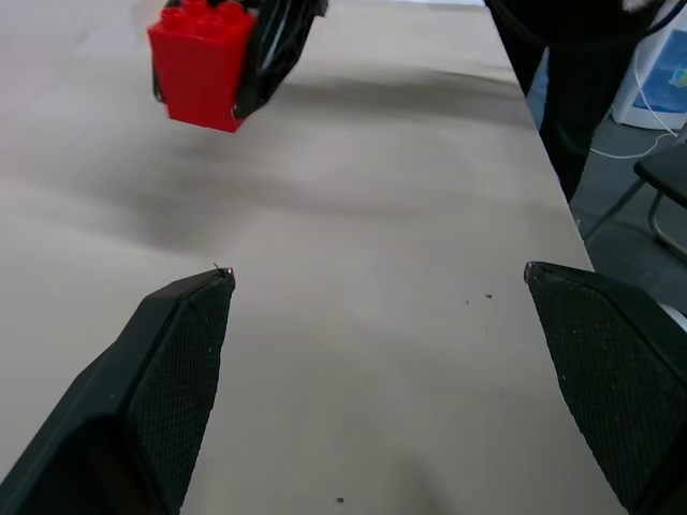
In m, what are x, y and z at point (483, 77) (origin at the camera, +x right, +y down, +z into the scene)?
(0.124, -0.161, 0.373)

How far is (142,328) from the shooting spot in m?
0.068

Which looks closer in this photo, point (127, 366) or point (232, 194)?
point (127, 366)

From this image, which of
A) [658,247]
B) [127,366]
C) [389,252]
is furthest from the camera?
[658,247]

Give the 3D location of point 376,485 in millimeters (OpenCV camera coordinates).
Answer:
(10, 67, 124)

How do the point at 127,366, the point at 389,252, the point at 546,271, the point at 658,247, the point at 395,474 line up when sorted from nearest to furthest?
1. the point at 127,366
2. the point at 546,271
3. the point at 395,474
4. the point at 389,252
5. the point at 658,247

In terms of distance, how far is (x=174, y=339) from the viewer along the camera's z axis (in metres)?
0.068

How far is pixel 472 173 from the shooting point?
0.264 m

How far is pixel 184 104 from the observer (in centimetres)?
16.7

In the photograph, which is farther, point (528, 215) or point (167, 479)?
point (528, 215)

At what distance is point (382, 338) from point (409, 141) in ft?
0.548

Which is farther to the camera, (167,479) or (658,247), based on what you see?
(658,247)

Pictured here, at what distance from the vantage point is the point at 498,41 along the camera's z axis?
17.42 inches

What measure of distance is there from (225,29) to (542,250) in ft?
0.578

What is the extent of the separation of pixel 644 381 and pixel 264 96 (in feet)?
0.504

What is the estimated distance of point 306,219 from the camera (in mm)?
223

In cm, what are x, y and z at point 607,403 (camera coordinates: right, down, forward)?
(4.5, 2.5, 7.2)

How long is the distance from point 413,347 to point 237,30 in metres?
0.134

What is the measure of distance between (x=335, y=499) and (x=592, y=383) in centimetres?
7.9

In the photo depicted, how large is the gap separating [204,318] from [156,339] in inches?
0.63

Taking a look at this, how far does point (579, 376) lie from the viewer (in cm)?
8.0

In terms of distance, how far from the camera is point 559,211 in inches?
9.45

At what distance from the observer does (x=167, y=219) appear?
0.219 metres
